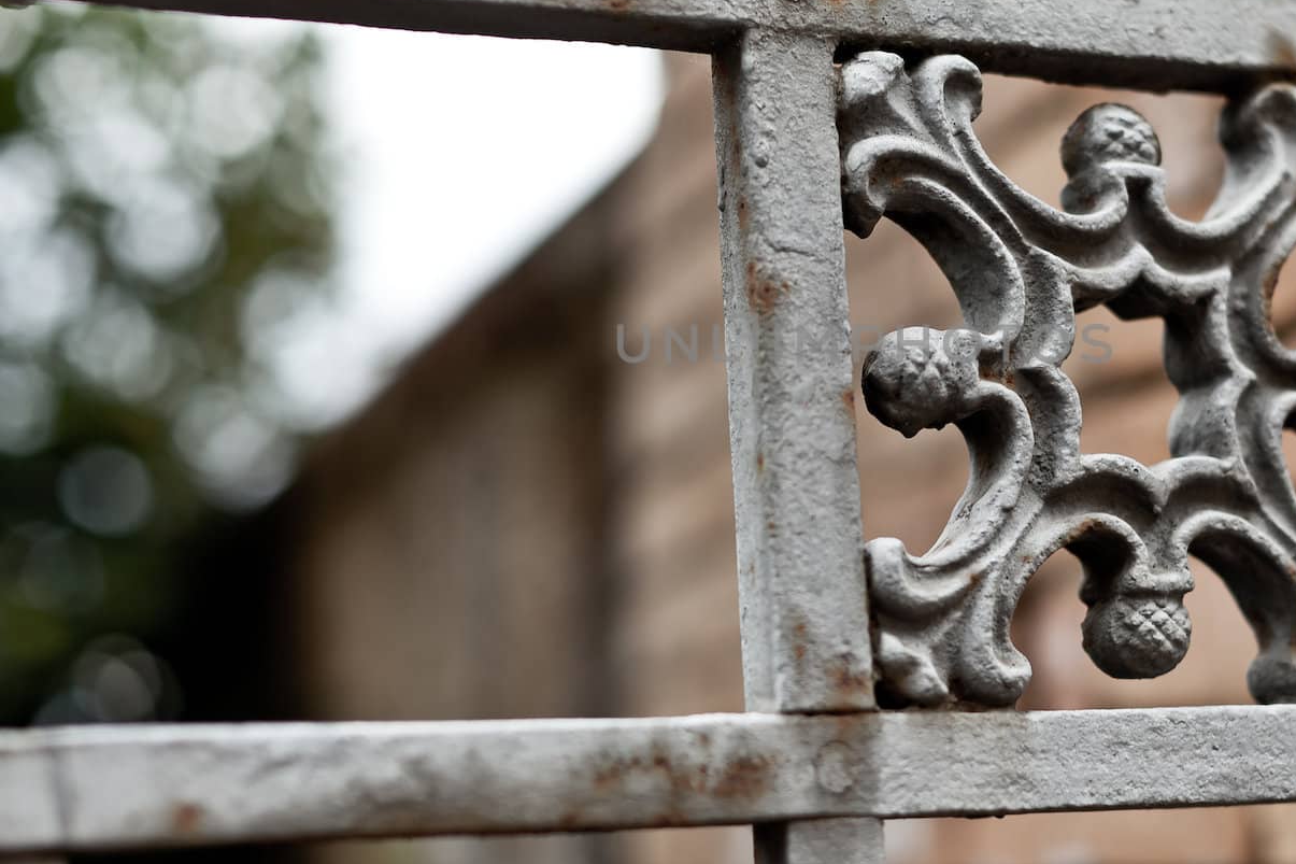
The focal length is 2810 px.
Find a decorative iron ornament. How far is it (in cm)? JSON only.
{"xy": [1040, 404], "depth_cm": 53.0}
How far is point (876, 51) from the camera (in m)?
0.53
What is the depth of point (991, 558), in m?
0.52
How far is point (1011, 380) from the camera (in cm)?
53.0
